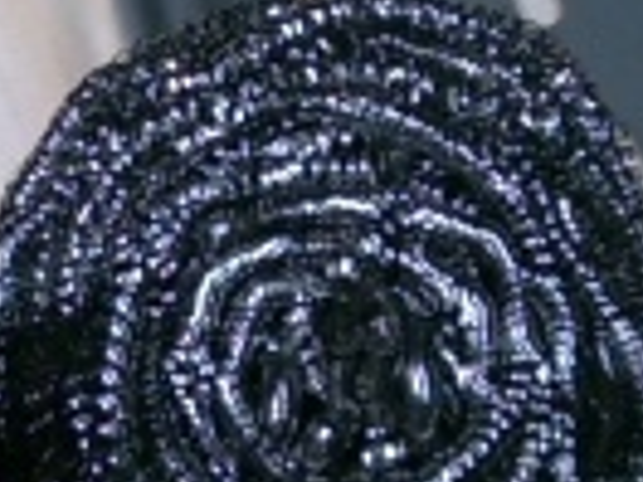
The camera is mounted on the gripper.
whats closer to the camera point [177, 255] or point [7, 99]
That's point [177, 255].
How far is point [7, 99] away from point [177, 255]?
Roughly 13.3cm.
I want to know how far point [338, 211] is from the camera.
About 6.6cm from the camera.
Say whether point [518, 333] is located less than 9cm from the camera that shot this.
yes
